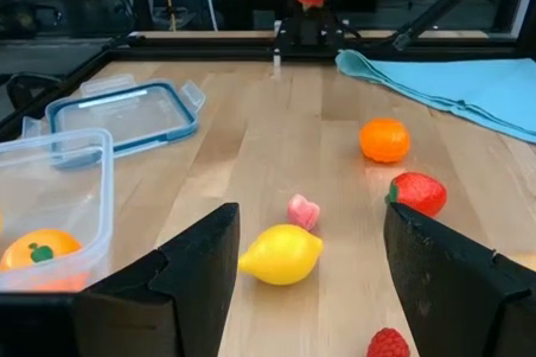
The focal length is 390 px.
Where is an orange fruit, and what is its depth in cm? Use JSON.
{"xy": [385, 138], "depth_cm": 40.1}
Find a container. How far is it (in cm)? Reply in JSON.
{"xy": [51, 193], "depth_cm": 38.5}
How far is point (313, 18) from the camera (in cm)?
63.3
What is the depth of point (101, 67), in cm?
66.6
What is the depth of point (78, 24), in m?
3.40
